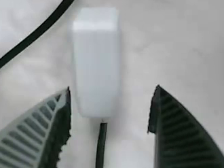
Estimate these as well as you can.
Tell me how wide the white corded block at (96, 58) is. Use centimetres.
~2.3 centimetres.
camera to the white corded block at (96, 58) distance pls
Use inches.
~5.8 inches.
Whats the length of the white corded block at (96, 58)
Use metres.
~0.057 metres.
